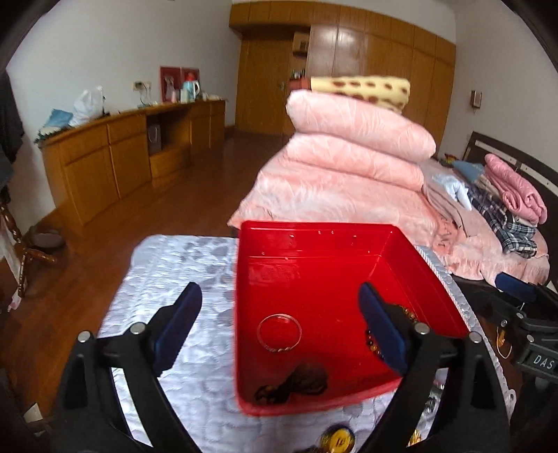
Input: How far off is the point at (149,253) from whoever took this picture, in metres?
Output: 0.300 m
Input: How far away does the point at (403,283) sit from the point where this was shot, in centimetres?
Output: 29.1 cm
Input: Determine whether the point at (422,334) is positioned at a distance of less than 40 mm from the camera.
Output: No
